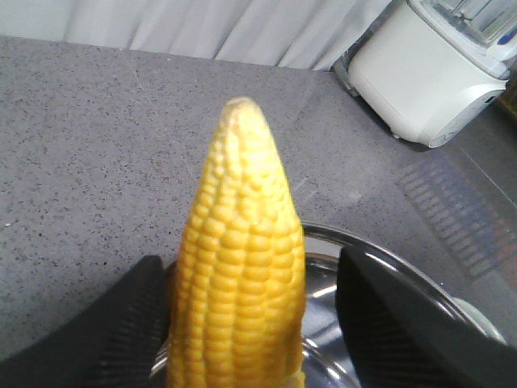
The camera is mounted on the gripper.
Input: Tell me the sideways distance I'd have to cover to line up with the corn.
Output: left 0.3 cm
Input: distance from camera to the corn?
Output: 9.9 cm
